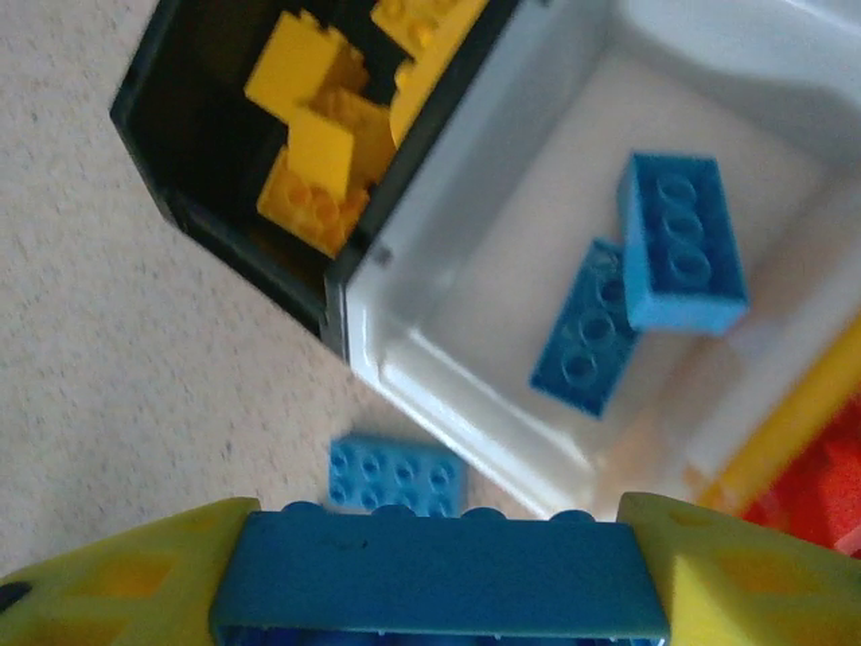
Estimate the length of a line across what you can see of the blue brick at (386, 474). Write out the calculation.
Physical span ~ 6.3 cm
Edge pixels: (330, 469), (466, 482)
Span in pixels = sqrt((466 - 330)**2 + (482 - 469)**2) = 137 px
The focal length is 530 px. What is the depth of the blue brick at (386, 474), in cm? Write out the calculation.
Depth = focal length * physical span / span in pixels = 530 * 6.3 / 137 = 24.4 cm
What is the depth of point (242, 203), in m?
0.26
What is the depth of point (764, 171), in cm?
20.1
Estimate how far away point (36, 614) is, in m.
0.06
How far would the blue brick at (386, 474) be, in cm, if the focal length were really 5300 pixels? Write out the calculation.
Depth = focal length * physical span / span in pixels = 5300 * 6.3 / 137 = 243.7 cm
